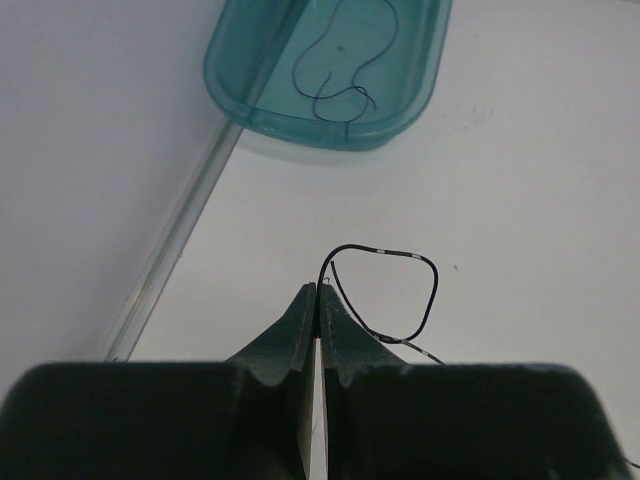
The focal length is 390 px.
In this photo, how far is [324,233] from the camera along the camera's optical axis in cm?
44.2

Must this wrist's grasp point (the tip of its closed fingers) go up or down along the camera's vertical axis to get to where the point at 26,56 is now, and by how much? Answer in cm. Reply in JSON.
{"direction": "up", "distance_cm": 15.8}

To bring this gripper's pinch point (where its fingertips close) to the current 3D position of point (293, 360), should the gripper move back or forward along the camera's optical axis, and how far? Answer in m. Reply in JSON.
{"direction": "back", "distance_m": 0.073}

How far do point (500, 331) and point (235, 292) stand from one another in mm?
282

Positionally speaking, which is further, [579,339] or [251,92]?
[251,92]

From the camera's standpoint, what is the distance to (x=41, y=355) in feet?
1.28

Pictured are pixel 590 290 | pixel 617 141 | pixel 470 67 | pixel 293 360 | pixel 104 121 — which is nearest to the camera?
pixel 293 360

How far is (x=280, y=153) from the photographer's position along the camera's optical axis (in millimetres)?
483

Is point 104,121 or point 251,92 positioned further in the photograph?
point 251,92

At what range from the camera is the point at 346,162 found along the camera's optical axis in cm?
46.8

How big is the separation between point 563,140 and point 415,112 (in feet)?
0.68

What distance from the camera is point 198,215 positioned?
48.2 cm

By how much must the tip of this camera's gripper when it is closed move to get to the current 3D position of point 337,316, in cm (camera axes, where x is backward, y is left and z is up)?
(4.3, -0.9, -0.1)

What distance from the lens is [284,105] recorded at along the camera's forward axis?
50.3 cm

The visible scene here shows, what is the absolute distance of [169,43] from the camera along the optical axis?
1.343 feet

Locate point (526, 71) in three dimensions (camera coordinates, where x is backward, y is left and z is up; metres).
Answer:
(-0.486, -0.279, 0.231)

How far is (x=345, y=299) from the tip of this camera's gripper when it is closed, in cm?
27.0

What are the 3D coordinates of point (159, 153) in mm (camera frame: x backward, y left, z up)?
(-451, 174, 113)

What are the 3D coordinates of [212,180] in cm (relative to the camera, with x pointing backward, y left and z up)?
(-49.5, 12.4, 9.0)

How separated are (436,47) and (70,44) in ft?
1.13

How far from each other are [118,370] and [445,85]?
544mm

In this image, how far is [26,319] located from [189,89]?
0.30 meters

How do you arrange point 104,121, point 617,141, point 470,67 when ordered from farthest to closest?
point 470,67 > point 617,141 > point 104,121

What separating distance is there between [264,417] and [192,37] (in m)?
0.49

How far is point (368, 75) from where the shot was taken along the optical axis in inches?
19.69

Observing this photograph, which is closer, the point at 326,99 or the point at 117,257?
the point at 117,257

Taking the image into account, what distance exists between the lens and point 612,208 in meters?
0.42
